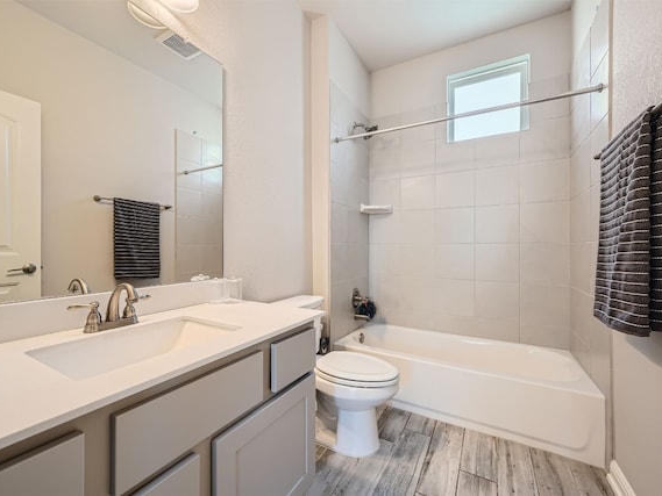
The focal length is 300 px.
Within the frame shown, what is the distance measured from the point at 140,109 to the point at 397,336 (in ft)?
7.74

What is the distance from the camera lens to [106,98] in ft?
3.33

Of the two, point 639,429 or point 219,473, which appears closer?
point 219,473

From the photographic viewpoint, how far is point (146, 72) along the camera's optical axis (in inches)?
45.6

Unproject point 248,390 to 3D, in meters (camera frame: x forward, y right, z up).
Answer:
(0.86, -0.24, -0.41)

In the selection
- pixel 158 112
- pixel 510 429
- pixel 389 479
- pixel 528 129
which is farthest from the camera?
pixel 528 129

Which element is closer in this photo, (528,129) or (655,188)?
(655,188)

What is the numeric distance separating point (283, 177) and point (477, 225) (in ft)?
5.15

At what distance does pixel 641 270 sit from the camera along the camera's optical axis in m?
1.00

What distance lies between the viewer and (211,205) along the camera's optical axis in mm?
1429

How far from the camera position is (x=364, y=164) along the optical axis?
2.73 meters

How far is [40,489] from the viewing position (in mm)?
447

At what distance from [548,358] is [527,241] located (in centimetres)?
82

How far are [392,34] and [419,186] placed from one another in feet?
3.89

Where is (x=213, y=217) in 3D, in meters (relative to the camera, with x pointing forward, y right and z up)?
(1.44, -0.57, 0.15)

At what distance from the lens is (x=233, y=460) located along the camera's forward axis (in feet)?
2.63

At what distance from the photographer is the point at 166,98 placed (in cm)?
124

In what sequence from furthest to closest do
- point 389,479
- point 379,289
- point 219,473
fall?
point 379,289 > point 389,479 > point 219,473

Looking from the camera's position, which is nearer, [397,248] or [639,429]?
[639,429]

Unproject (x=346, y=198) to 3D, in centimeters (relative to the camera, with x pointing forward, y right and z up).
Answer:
(240, 11, 40)

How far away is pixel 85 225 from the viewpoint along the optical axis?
38.1 inches

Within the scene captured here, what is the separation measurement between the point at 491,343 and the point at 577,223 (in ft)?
3.32

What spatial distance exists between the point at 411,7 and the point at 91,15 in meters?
1.92
